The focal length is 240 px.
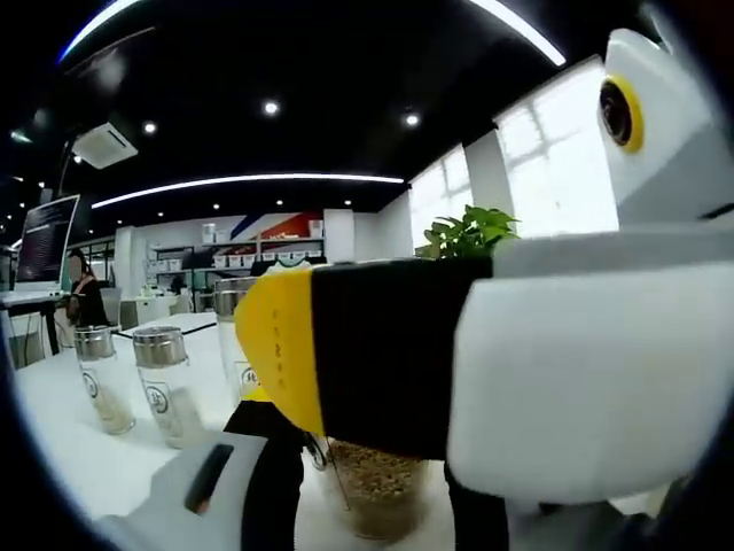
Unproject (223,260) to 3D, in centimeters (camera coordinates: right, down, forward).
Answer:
(-326.4, -30.4, 445.6)

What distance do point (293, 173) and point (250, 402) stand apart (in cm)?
407.7

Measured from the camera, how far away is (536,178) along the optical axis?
6.307 ft

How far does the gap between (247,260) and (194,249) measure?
169.0 cm

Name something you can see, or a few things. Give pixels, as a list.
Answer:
- table [68, 448]
- seasoning bottle [379, 487]

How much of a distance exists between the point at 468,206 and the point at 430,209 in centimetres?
315.4

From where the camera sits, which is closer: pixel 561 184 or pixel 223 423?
pixel 223 423

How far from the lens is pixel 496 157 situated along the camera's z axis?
2.357 meters

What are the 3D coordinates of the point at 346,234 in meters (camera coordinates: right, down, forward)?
(-0.628, -0.886, 5.364)

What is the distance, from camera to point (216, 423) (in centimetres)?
14.5

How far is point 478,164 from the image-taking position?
104.08 inches

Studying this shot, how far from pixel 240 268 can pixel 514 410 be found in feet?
17.648

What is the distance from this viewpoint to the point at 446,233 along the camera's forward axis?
83.8 centimetres

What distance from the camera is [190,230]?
4.267 meters

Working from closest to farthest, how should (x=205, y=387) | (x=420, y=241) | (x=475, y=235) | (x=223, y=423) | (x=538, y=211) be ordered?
1. (x=223, y=423)
2. (x=205, y=387)
3. (x=475, y=235)
4. (x=538, y=211)
5. (x=420, y=241)

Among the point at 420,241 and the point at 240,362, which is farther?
the point at 420,241

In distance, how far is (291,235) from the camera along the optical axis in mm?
4989

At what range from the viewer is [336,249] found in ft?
17.201
